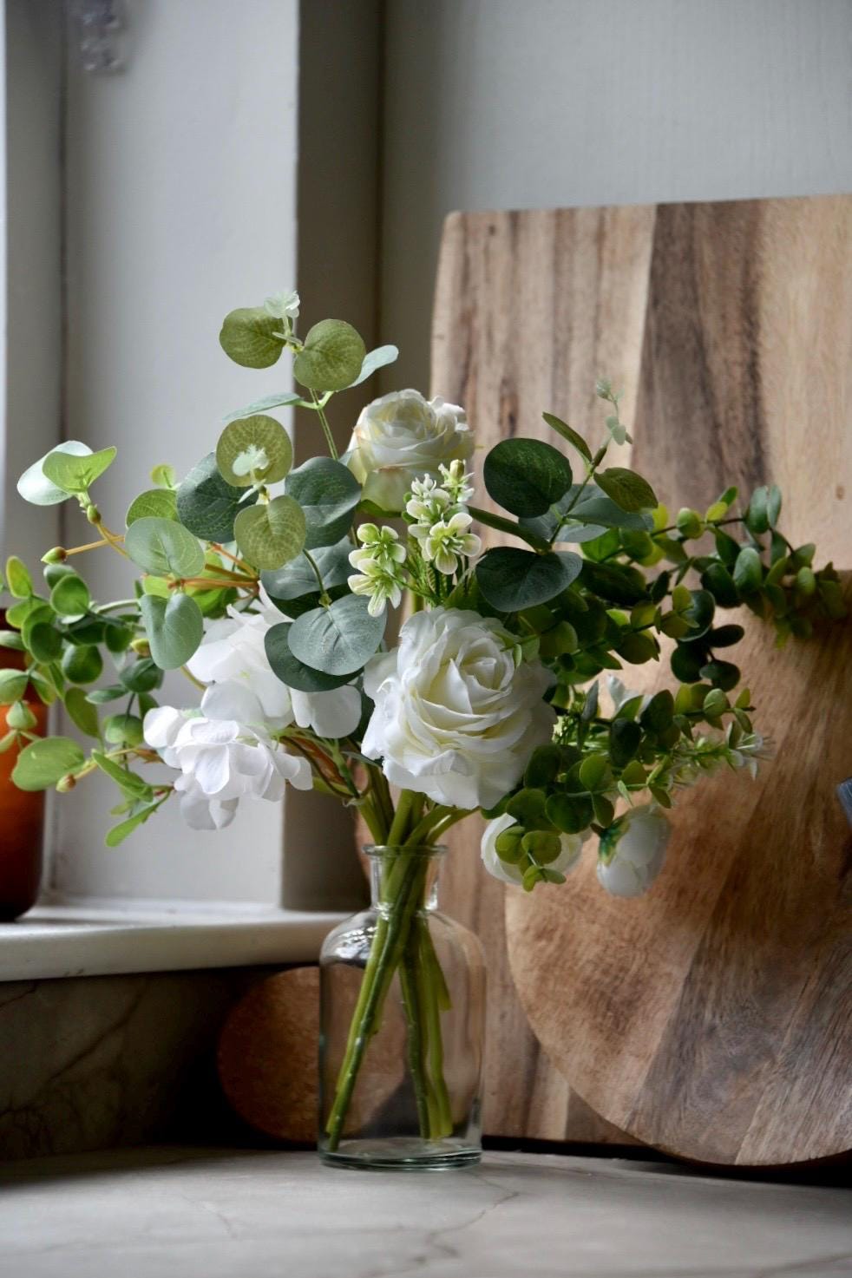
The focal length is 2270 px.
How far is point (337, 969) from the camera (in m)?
1.120
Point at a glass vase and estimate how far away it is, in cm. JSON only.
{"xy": [403, 1025], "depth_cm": 110.2}
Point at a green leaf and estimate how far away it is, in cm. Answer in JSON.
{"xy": [525, 577], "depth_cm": 101.7}
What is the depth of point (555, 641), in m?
1.032
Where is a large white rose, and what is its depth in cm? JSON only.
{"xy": [455, 708], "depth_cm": 98.8}
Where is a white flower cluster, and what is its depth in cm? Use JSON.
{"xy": [243, 722], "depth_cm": 105.0}
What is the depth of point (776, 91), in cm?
130.1
